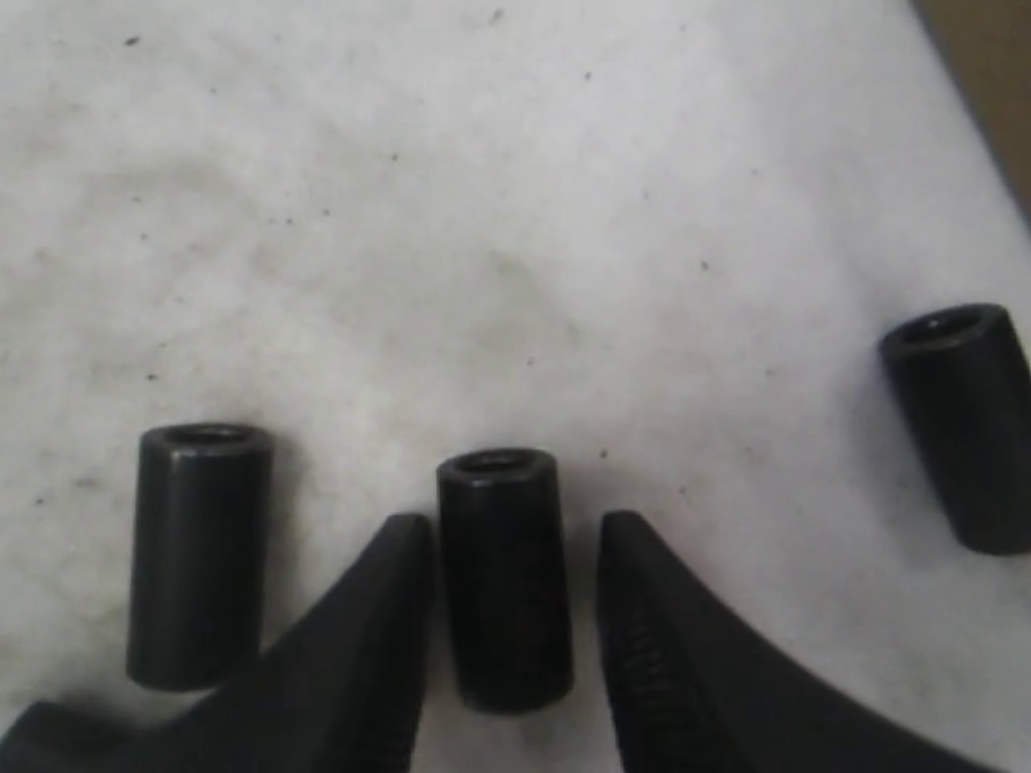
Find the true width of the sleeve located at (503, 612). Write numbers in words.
Seventeen millimetres
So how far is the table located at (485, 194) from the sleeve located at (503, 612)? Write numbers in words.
Sixty millimetres
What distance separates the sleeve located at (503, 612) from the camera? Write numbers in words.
One hundred five millimetres
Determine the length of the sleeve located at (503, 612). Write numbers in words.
Thirty-six millimetres
